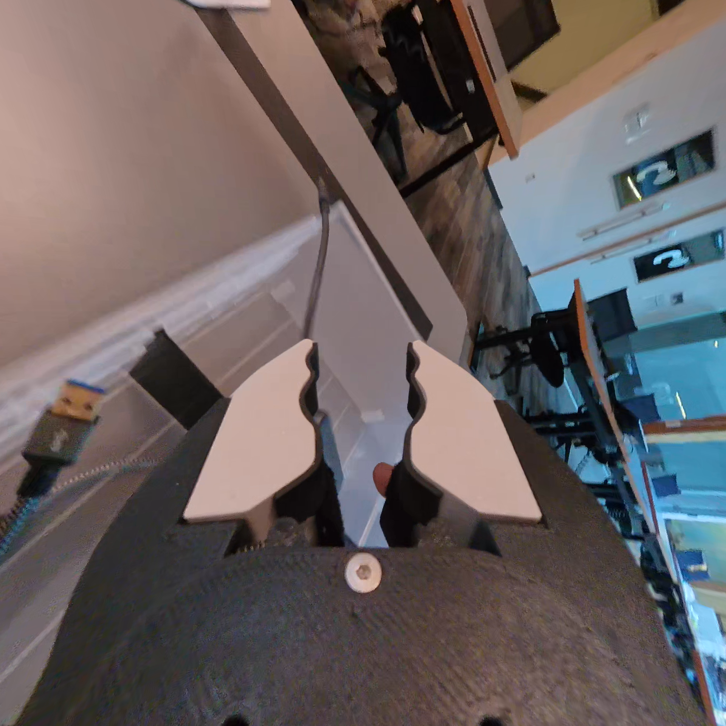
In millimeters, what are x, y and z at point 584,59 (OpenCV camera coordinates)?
(2967, -4060, 4075)

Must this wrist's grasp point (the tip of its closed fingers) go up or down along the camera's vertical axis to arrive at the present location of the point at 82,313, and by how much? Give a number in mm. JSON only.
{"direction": "up", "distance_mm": 20}

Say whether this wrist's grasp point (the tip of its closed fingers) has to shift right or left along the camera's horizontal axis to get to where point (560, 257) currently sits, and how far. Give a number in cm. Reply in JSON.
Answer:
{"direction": "right", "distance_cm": 275.9}

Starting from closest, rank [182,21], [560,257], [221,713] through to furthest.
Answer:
[221,713] → [182,21] → [560,257]

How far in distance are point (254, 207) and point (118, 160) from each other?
0.100 m

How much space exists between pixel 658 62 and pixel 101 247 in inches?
188.46

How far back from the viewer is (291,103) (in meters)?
0.350

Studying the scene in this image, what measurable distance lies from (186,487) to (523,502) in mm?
73

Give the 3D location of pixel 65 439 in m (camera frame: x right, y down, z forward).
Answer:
(-0.108, 0.028, 0.110)

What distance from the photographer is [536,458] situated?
7.5 centimetres

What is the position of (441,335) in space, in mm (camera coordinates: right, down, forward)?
(135, -47, 520)

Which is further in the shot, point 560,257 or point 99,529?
point 560,257

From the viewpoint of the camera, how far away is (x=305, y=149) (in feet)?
1.155

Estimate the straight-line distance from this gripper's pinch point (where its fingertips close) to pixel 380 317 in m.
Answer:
0.107

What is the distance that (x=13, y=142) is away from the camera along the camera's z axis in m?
0.168

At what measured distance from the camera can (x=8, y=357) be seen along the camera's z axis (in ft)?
0.494

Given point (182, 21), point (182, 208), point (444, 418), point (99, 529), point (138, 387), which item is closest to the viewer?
point (444, 418)

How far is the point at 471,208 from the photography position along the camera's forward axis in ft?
10.575

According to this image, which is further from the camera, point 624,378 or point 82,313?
point 624,378

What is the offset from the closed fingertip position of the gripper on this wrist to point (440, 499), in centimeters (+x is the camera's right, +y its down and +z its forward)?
(1.7, 3.8, -7.8)

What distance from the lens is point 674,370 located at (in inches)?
163.01

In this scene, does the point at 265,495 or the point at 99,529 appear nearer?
the point at 265,495

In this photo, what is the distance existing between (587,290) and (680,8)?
3021 millimetres

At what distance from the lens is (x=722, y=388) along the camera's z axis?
4001 millimetres

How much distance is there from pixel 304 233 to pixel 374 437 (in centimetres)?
21.9

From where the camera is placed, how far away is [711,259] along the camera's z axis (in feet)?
12.031

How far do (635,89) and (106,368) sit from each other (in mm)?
4813
